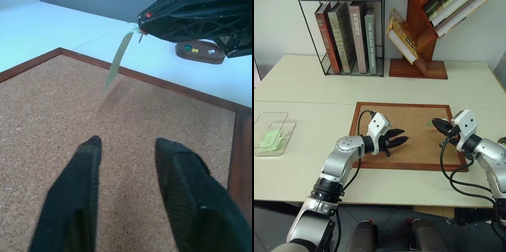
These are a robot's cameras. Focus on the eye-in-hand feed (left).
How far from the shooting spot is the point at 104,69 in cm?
29.5

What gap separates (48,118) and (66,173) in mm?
143

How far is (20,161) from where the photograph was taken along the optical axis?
15.5 cm

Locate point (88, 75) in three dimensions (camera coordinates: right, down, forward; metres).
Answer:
(-0.050, -0.067, 0.275)

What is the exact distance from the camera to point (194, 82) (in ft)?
1.075

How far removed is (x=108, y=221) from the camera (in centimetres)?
13.1

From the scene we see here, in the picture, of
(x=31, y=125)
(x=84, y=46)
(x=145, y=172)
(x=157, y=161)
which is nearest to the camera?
(x=157, y=161)

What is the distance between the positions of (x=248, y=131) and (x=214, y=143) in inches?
1.94

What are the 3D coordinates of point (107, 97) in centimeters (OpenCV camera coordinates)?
(-2.1, -3.3, 24.0)

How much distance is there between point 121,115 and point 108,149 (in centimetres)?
5.1

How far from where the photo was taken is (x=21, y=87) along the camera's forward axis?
0.766 feet

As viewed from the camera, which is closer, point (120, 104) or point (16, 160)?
point (16, 160)

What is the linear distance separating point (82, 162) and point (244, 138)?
19.6cm

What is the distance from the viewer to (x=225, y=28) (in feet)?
0.470

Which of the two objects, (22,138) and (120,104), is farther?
(120,104)

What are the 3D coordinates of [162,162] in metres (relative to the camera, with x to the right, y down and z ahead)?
(0.015, 0.015, 0.084)

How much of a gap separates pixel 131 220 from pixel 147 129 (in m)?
0.094

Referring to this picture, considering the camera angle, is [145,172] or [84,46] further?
[84,46]

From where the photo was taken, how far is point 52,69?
276mm

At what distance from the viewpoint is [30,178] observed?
14.5cm

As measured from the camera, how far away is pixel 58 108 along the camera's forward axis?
212mm

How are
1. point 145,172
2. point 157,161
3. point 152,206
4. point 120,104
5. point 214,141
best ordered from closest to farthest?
point 157,161
point 152,206
point 145,172
point 214,141
point 120,104

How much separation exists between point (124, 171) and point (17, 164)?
0.083m
